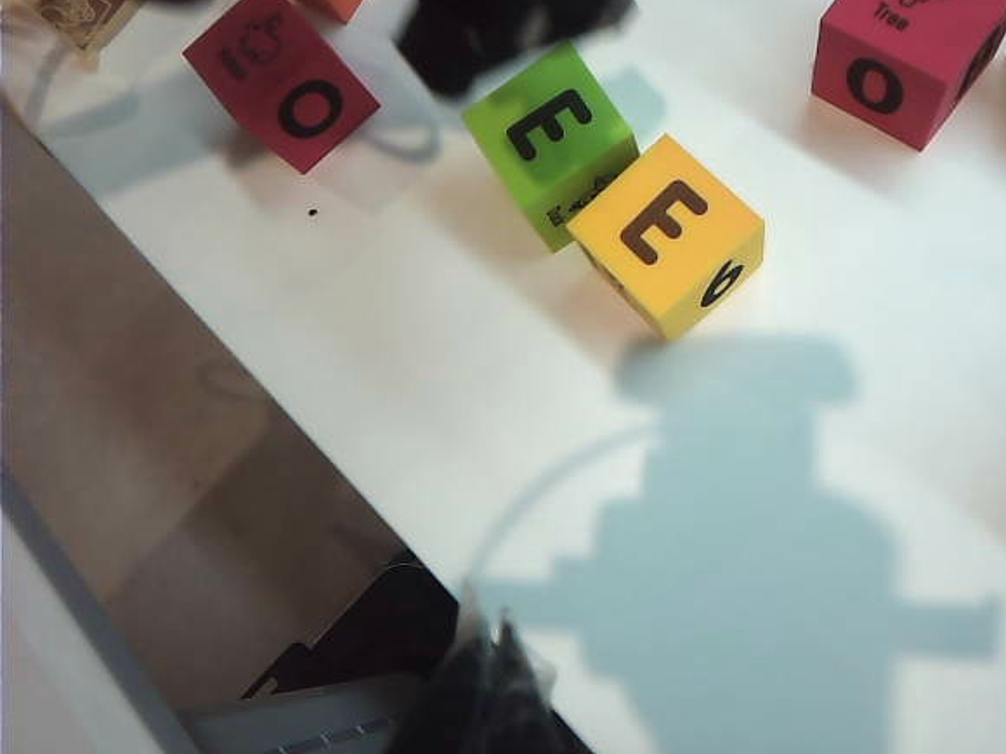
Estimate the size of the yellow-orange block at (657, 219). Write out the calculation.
Real span: about 6.1 cm
Opposite edges: (618, 176), (726, 293)
Span in pixels = sqrt((726 - 618)^2 + (293 - 176)^2) = 159 px
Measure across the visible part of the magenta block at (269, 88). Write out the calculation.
Real span: about 4.9 cm
Opposite edges: (237, 118), (324, 40)
Span in pixels = sqrt((324 - 237)^2 + (118 - 40)^2) = 117 px
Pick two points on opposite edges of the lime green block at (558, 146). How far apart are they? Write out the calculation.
Real span: about 4.9 cm
Opposite edges: (505, 183), (615, 108)
Span in pixels = sqrt((615 - 505)^2 + (183 - 108)^2) = 133 px
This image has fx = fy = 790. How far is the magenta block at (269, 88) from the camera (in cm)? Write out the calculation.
Distance = focal length * real span / span in pixels = 790 * 4.9 / 117 = 33.1 cm
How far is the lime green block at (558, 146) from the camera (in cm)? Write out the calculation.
Distance = focal length * real span / span in pixels = 790 * 4.9 / 133 = 29.1 cm
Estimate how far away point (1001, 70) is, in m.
0.312
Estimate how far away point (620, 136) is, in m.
0.289
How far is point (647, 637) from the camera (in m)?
0.294
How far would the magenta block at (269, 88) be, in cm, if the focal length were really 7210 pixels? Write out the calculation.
Distance = focal length * real span / span in pixels = 7210 * 4.9 / 117 = 302.0 cm
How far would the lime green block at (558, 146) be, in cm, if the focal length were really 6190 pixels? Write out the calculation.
Distance = focal length * real span / span in pixels = 6190 * 4.9 / 133 = 228.1 cm
